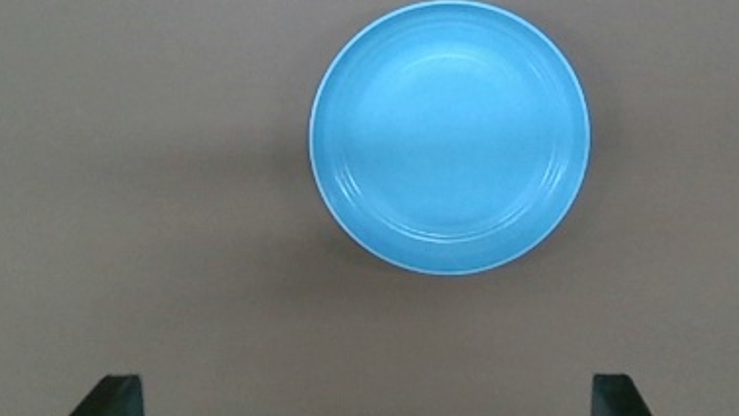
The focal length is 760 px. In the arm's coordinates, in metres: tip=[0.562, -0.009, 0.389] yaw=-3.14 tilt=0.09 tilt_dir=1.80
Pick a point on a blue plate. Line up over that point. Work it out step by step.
Blue plate: pixel (447, 140)
Spot straight below the gripper: (391, 94)
Error right in the image ≈ 0.040 m
Error up in the image ≈ -0.034 m
Image right, in the arm's axes = (cos(yaw), sin(yaw)) = (cos(-3.14), sin(-3.14)) = (-1.000, -0.002)
Image up, in the arm's axes = (-sin(yaw), cos(yaw)) = (0.002, -1.000)
Move = error right × image right + error up × image up = 0.040 × (-1.000, -0.002) + (-0.034) × (0.002, -1.000) = (-0.040, 0.034) m
Target = tip + move = (0.562, -0.009) + (-0.040, 0.034) = (0.522, 0.025) m
Length of the move = √((-0.040)² + 0.034²) = 0.052 m
Lined up already (within 0.02 m)? 0.052 ≥ 0.02, so no
